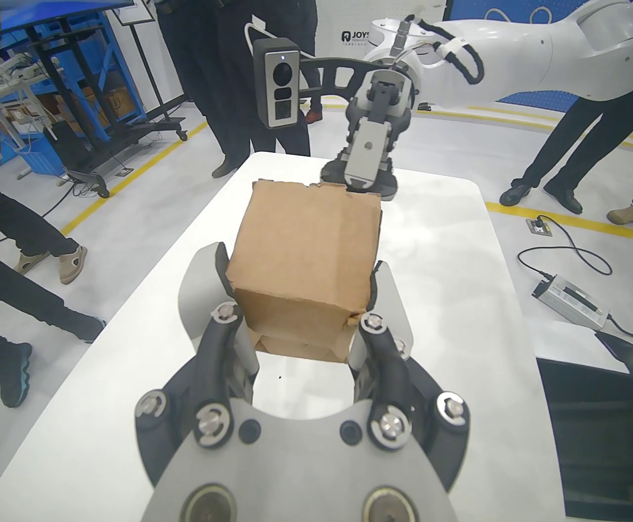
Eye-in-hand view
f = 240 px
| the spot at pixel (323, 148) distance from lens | 2.01 metres |
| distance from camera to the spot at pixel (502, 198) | 1.41 metres |
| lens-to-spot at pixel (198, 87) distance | 1.23 metres |
